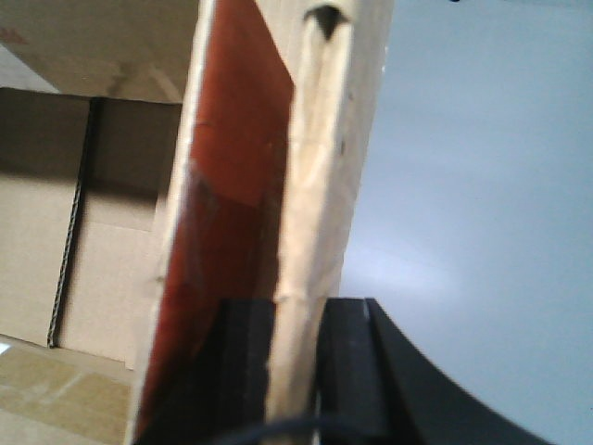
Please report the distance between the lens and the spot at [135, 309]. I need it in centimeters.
30.1 cm from the camera.
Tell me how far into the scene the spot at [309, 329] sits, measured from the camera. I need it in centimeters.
9.0 cm, roughly.
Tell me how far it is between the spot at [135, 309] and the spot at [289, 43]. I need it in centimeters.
My estimate is 19.8 cm.
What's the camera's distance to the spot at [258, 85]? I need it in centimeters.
I'd say 14.7 cm.
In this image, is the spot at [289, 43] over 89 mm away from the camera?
Yep.
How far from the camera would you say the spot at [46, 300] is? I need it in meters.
It's about 0.309 m away.
